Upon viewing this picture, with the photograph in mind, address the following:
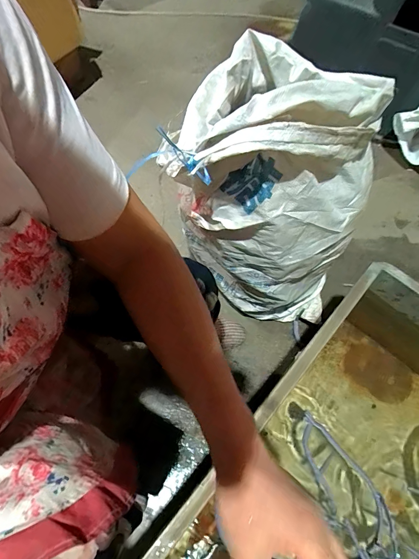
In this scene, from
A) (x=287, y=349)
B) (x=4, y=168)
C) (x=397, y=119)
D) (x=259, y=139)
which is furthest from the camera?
(x=397, y=119)

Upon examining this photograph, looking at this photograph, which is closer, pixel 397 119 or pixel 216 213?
pixel 216 213

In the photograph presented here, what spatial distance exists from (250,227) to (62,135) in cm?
31.2

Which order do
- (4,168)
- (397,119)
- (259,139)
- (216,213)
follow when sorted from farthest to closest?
(397,119)
(216,213)
(259,139)
(4,168)

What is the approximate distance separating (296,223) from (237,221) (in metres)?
0.09

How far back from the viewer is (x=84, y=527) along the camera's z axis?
24.0 centimetres

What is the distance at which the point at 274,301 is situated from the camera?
2.182 feet

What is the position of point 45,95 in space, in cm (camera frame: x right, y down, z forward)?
(-10.0, -11.2, 19.1)

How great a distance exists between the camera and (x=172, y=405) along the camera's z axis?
712 millimetres

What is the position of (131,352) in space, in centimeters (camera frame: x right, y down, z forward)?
(-19.1, 17.7, 76.9)

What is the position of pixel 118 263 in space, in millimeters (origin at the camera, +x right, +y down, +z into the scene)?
(-86, -15, 299)

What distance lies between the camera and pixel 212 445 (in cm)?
26.6

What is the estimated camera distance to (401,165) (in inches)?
44.23

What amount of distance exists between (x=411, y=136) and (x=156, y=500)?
1247mm

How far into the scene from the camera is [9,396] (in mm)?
256

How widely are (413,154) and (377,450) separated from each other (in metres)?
0.96

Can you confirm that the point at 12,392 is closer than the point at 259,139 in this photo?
Yes

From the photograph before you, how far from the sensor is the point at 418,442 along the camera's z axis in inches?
25.34

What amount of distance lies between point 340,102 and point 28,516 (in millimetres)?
489

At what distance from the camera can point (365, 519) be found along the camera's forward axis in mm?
569

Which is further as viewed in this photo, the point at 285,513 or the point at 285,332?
the point at 285,332

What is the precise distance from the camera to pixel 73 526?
0.24m

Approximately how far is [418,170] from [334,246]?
793 millimetres
